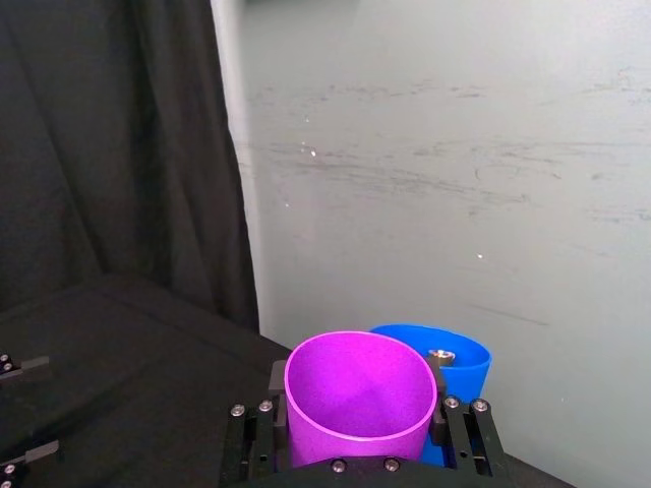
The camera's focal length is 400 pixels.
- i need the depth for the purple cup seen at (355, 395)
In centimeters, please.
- ~17 cm.
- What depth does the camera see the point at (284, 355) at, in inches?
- ~20 in.
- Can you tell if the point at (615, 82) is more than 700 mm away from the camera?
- No.
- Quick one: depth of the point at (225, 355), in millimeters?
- ~506 mm.
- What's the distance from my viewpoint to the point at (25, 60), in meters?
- ~0.59 m.
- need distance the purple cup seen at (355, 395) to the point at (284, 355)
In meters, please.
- ~0.35 m.
